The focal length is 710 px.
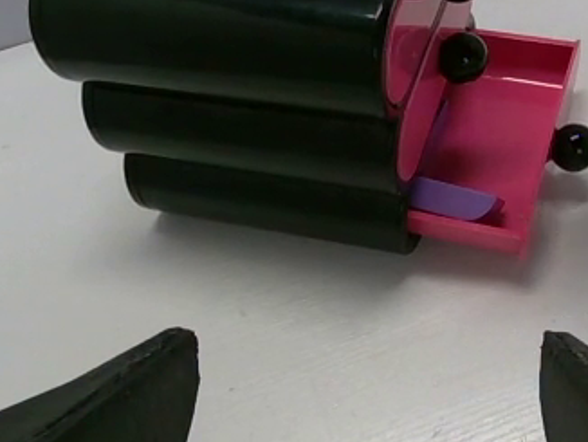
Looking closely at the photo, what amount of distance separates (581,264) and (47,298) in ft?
1.167

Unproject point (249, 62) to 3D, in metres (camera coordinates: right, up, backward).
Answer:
(-0.020, 0.076, -0.354)

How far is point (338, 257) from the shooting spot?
0.469 meters

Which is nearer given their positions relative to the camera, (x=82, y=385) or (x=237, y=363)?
(x=82, y=385)

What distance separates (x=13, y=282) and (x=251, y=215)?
0.606 feet

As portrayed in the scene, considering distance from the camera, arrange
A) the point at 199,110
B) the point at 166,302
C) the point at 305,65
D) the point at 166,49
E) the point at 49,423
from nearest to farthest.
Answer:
the point at 49,423 < the point at 305,65 < the point at 166,49 < the point at 199,110 < the point at 166,302

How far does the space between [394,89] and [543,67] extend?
0.655 ft

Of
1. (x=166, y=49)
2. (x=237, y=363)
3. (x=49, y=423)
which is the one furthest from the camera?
(x=237, y=363)

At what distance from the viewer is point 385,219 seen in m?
0.415

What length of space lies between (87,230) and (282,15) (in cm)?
26.1

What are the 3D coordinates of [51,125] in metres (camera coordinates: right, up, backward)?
(-0.196, 0.077, -0.616)

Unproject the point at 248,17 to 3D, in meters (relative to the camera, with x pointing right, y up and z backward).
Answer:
(-0.021, 0.097, -0.349)

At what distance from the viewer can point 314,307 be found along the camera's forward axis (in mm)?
449

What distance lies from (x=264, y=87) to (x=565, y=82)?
0.692ft

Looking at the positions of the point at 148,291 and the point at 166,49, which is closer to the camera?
the point at 166,49

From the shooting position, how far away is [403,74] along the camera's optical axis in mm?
353

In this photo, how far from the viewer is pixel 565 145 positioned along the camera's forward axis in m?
0.426

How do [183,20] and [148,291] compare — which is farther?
[148,291]

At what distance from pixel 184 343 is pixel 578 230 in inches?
14.07

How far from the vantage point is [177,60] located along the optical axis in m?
0.370

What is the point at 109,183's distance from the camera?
560 millimetres

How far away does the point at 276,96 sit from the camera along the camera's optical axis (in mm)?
362

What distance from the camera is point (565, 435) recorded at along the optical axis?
11.7 cm
